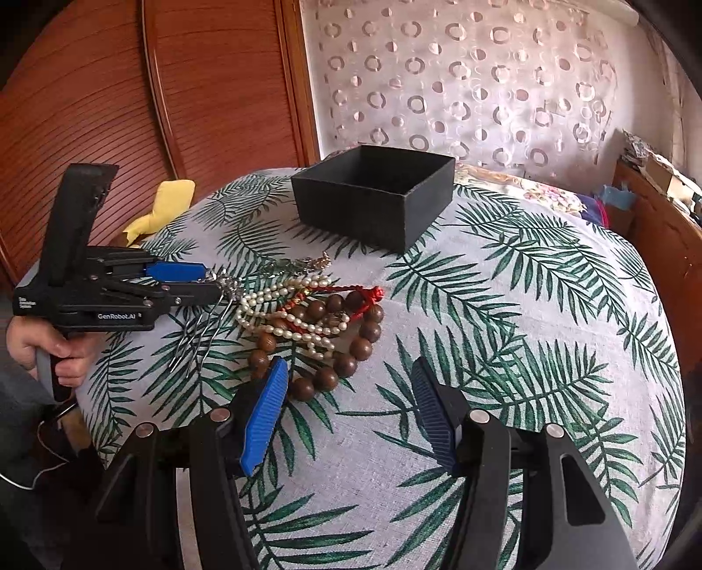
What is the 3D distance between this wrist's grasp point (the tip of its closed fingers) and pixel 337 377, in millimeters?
21

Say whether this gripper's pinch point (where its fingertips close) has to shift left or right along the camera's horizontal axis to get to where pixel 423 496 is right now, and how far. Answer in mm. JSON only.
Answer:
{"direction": "right", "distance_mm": 34}

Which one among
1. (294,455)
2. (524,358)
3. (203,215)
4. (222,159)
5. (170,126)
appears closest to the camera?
(294,455)

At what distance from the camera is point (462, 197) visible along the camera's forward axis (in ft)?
1.002

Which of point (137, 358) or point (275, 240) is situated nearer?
point (137, 358)

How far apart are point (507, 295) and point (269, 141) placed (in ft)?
4.177

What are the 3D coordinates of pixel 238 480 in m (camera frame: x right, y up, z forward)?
(-0.060, -0.099, 0.111)

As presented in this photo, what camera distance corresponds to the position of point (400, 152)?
0.287m

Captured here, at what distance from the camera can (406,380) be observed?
148 mm

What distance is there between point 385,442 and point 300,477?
0.047 metres

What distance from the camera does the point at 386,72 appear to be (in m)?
1.510

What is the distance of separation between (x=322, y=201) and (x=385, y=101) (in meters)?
2.057

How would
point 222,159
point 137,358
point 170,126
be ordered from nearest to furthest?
1. point 137,358
2. point 170,126
3. point 222,159

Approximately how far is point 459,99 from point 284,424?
2.139 m

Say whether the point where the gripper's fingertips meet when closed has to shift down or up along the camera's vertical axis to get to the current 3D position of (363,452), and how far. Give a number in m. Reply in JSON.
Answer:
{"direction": "down", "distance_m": 0.043}

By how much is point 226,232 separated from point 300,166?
122.0 centimetres

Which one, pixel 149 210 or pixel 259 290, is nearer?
pixel 259 290

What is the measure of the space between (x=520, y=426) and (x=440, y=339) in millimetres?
76

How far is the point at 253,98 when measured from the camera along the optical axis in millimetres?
902

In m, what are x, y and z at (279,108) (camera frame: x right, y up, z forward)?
(-0.342, 0.914, 1.055)

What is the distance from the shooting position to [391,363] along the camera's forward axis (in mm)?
157

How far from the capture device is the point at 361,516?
96mm

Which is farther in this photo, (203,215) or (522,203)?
(203,215)

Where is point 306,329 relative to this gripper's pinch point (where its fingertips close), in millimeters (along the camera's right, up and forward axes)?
(-29, 15, 44)

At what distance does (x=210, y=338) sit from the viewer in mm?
186

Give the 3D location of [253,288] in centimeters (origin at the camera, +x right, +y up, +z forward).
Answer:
(-8.2, 0.6, 22.1)

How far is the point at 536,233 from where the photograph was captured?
236mm
